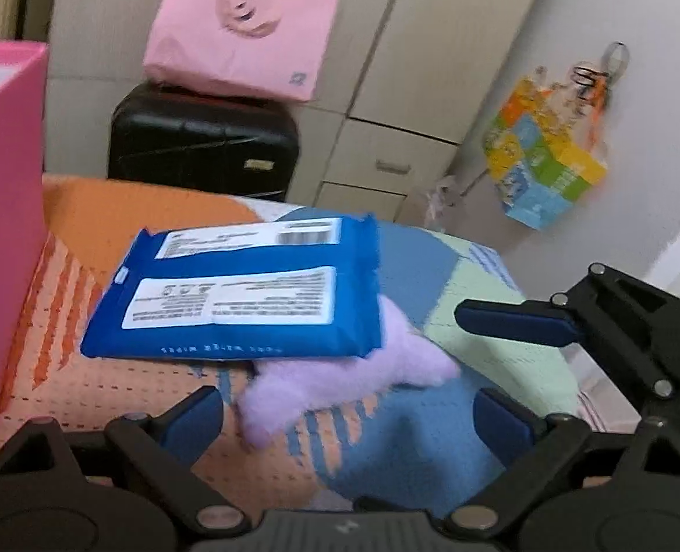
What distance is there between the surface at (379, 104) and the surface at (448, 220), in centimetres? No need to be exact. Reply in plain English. The surface at (379, 104) and the surface at (448, 220) are 36 cm apart.
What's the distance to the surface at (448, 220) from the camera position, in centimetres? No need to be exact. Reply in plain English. Measured from the camera, the surface at (448, 220) is 115 cm away.
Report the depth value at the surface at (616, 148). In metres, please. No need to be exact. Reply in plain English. The depth of the surface at (616, 148) is 0.67 m.
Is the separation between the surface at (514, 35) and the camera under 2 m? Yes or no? Yes.
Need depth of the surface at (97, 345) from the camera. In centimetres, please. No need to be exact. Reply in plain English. The camera is separated from the surface at (97, 345) by 17 cm.
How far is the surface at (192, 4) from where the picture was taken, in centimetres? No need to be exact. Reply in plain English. Seen from the camera, the surface at (192, 4) lies at a depth of 63 cm.
